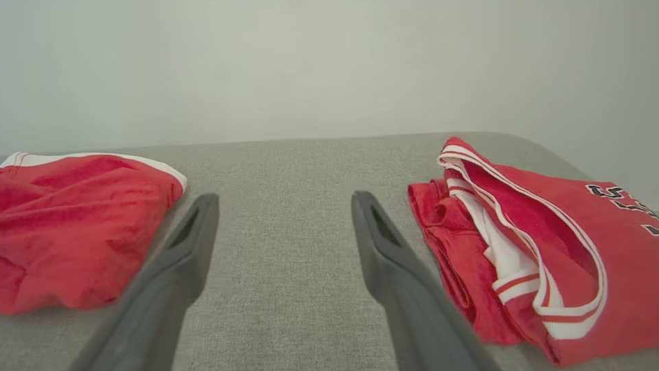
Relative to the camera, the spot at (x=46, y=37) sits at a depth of 0.509 metres.
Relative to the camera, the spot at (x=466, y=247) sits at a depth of 0.252 metres.
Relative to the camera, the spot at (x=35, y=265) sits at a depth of 0.190 metres.
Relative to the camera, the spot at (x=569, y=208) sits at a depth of 0.268 metres.
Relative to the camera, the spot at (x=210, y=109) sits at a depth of 0.600 metres.
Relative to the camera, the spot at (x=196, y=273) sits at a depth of 0.082 metres.
